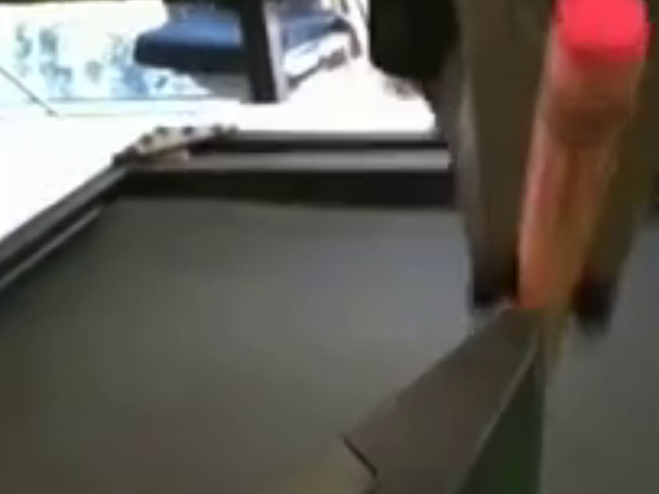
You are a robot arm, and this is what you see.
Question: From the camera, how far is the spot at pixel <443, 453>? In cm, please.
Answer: Approx. 7.3 centimeters.

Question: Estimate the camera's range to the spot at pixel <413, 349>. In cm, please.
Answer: Approx. 47.3 centimeters.

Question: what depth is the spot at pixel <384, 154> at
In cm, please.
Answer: Approx. 65.8 centimeters.

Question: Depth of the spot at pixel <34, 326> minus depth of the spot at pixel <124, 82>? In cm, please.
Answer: Approx. -296.6 centimeters.

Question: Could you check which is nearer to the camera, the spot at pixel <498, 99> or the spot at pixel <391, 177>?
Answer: The spot at pixel <498, 99>.

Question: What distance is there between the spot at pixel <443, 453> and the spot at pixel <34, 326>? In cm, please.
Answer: Approx. 49.8 centimeters.

